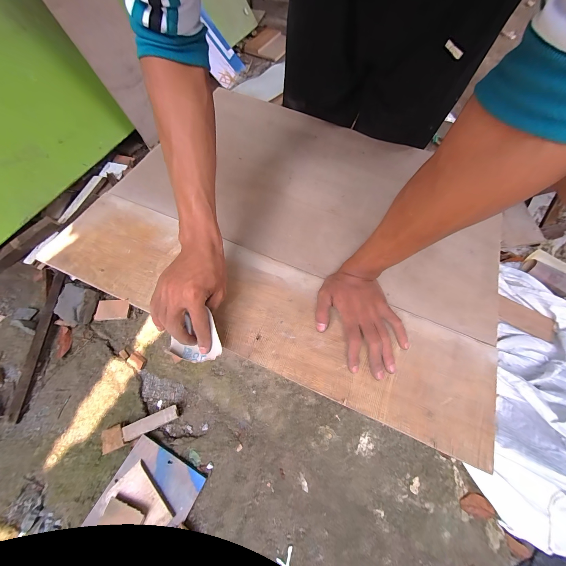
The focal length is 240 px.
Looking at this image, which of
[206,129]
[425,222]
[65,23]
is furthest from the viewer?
[65,23]

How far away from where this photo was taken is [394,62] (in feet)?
1.44

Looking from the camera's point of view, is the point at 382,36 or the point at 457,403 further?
the point at 382,36

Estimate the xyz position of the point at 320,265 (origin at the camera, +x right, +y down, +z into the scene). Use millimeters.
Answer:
(66, -32, 430)

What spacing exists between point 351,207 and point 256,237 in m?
0.21

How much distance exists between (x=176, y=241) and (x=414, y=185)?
0.38m

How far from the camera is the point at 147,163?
1.729 ft

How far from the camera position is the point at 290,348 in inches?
14.08

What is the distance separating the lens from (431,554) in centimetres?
67.1

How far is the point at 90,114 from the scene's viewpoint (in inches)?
45.52

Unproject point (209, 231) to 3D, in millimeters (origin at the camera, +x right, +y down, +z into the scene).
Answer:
(-97, -67, 314)

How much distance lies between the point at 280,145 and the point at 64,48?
1332mm

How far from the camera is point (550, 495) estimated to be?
0.65 metres

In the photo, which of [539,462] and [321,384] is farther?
[539,462]

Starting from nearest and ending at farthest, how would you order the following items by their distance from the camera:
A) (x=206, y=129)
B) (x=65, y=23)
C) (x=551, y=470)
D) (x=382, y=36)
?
(x=206, y=129), (x=382, y=36), (x=551, y=470), (x=65, y=23)

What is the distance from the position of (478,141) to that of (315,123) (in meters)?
0.54

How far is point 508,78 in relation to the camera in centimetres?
15.0

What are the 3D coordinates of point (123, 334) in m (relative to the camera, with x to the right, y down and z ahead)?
(-0.603, 0.196, 0.906)

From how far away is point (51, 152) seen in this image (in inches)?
40.87

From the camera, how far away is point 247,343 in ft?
1.18

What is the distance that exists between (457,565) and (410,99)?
3.908ft

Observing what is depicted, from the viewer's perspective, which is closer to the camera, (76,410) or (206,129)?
(206,129)

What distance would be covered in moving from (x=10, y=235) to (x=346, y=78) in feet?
4.35
